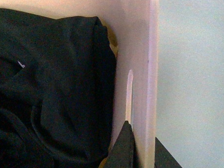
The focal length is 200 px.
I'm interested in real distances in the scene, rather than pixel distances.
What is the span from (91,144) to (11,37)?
0.142 metres

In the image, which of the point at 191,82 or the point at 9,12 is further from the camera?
the point at 191,82

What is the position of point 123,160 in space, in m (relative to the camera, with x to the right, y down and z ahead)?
(0.004, 0.028, 0.070)

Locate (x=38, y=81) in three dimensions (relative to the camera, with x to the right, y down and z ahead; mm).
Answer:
(-78, -3, 207)

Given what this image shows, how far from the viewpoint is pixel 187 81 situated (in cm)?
34.2

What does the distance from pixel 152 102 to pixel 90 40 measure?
0.145m

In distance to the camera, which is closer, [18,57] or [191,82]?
[18,57]

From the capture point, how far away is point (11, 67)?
0.219 m

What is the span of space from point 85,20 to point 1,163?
17.3 cm

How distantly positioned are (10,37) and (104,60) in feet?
0.344

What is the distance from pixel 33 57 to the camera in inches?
7.93

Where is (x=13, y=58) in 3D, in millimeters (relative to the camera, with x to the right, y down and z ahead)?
(-109, -29, 217)

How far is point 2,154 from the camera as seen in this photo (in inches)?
7.94

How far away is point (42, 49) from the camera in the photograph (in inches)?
7.71

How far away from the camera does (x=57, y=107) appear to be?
192mm

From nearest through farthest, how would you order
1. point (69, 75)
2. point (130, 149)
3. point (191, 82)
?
point (130, 149) < point (69, 75) < point (191, 82)

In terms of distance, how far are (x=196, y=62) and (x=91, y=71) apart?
0.224 m

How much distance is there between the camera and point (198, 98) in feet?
1.110

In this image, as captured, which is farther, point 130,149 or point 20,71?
point 20,71

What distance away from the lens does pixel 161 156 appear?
72 mm

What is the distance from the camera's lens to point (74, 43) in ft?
0.649

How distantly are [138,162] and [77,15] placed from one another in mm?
178

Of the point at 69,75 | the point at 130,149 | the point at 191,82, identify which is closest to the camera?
the point at 130,149
